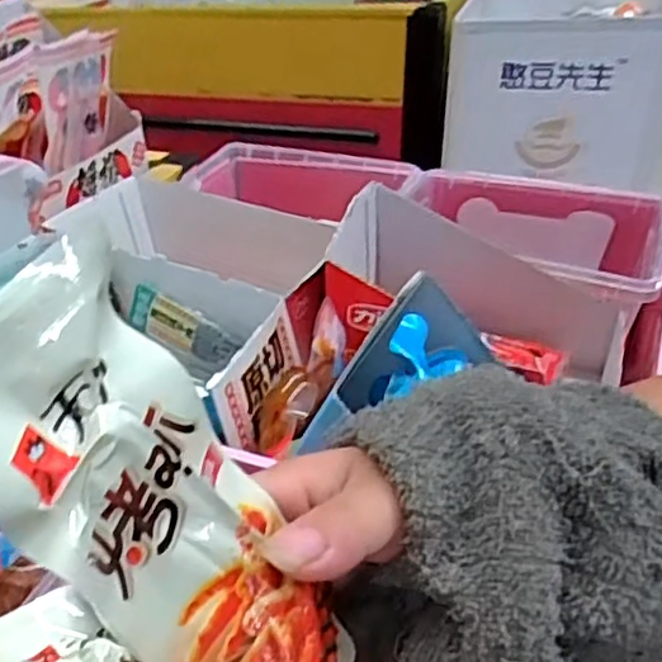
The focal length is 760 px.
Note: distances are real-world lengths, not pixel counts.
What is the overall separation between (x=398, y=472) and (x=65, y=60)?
49.3 cm

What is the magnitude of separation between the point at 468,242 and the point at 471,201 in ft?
0.558

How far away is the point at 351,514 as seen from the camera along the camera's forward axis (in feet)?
0.687

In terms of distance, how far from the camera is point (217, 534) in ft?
0.633

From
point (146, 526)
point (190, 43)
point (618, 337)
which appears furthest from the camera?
point (190, 43)

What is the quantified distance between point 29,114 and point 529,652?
22.67 inches

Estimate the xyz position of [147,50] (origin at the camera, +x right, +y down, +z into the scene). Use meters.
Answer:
(-0.363, -0.545, 1.511)

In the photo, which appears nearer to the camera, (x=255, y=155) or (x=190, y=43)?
(x=255, y=155)

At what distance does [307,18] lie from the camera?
1.373 meters

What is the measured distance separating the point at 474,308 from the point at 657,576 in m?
0.377

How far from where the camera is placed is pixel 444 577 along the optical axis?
0.209 metres

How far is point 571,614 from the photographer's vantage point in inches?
8.26

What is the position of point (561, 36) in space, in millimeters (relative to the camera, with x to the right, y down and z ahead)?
(328, -425, 1222)

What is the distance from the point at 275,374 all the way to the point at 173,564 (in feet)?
0.913

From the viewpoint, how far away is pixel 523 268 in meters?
0.559

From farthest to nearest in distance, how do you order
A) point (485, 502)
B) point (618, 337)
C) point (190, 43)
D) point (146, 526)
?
point (190, 43) > point (618, 337) > point (485, 502) > point (146, 526)

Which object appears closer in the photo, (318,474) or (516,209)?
(318,474)

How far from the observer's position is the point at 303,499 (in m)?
0.230

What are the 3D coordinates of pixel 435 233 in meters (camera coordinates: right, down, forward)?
(0.071, -0.066, 0.558)

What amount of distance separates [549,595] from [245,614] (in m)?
0.080

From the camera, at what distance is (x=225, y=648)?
0.629 feet

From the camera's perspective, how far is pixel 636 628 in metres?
0.209

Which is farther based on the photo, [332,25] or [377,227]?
[332,25]
